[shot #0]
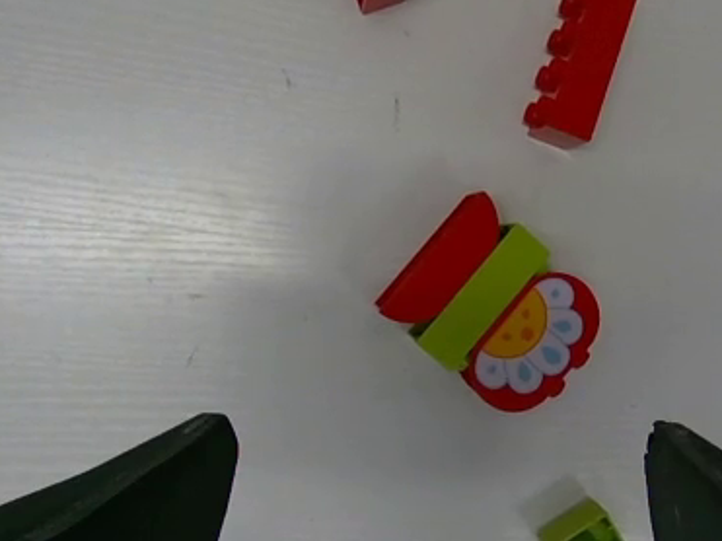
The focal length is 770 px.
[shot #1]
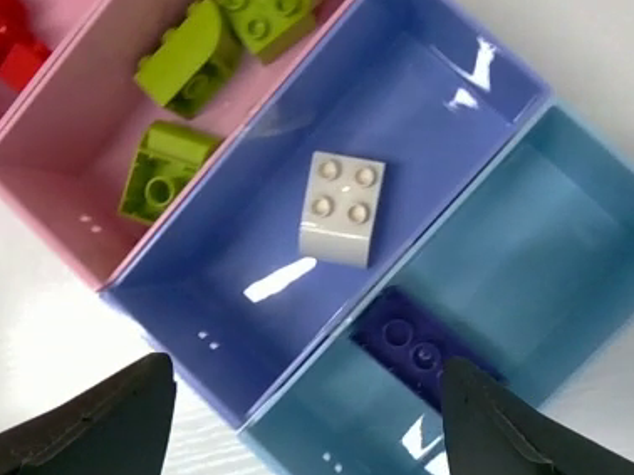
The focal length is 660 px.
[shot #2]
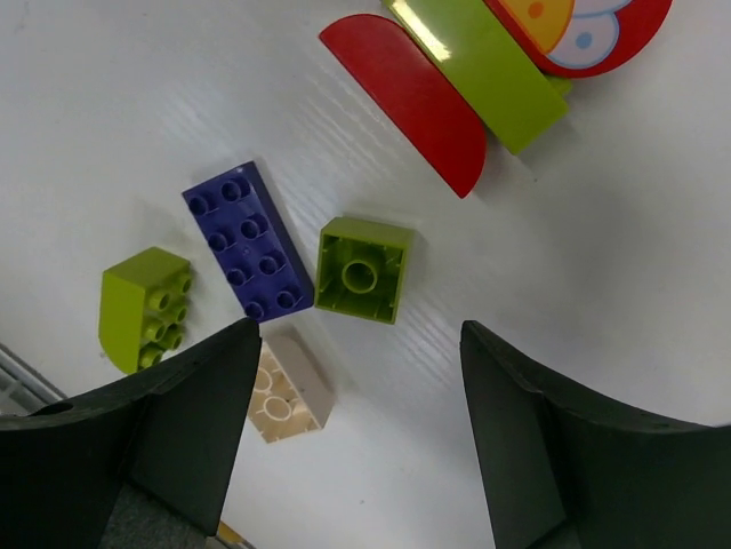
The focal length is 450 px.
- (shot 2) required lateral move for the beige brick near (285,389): left
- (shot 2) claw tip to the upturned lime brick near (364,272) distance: 0.027 m
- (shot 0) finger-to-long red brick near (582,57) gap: 0.208 m
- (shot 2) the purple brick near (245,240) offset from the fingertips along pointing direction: 0.041 m
